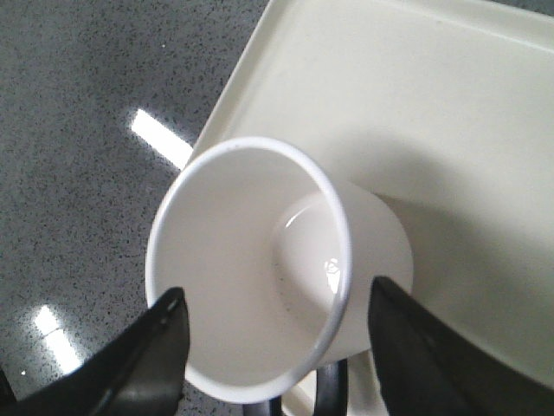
1. How much more forward travel do the fingers need to be level with the white mug located at <275, 246>?
129 millimeters.
2. Could you tell me how far to the left or right the white mug located at <275, 246> is from the fingers?
Left: 3 millimeters.
